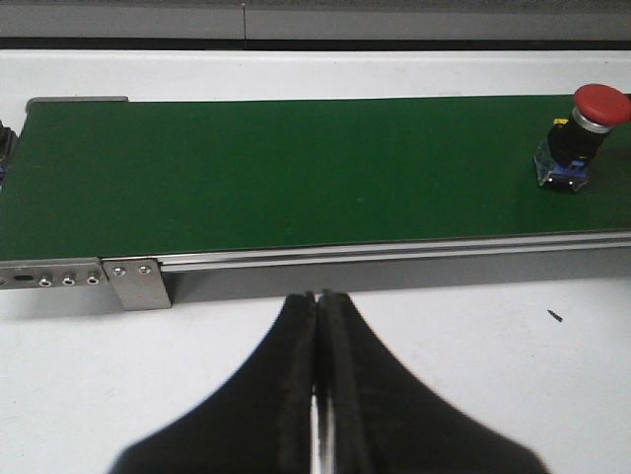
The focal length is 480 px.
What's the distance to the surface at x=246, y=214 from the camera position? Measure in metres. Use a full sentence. Looking through the camera, the surface at x=246, y=214 is about 0.337 m away.
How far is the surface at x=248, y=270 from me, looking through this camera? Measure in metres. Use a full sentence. The camera sees the surface at x=248, y=270 at a depth of 0.390 m.
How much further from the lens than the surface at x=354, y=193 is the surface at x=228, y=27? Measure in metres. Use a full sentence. Along the viewing axis, the surface at x=228, y=27 lies beyond the surface at x=354, y=193 by 0.191 m.
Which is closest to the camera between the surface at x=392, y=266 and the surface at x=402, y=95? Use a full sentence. Weighing the surface at x=392, y=266 against the surface at x=402, y=95 for camera distance, the nearer is the surface at x=392, y=266.
